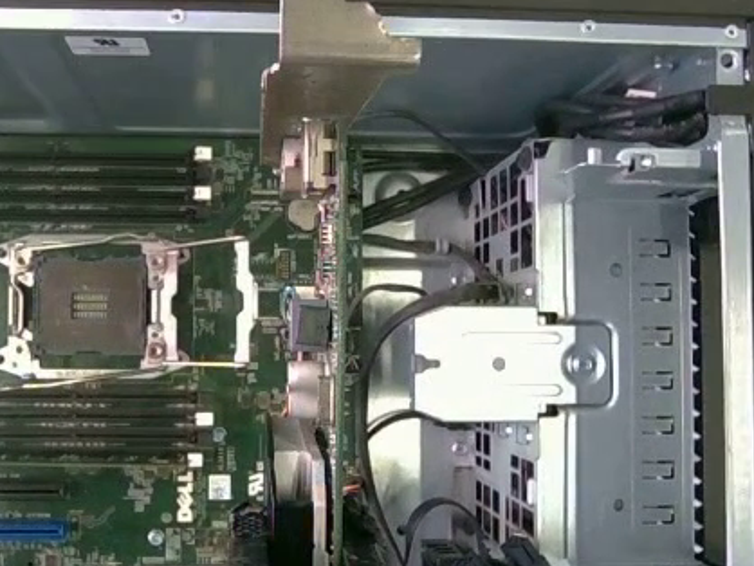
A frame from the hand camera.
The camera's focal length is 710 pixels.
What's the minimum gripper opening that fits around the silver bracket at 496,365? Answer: Around 4.8 cm
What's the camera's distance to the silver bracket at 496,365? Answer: Around 29.8 cm
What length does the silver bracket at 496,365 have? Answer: Around 8.3 cm
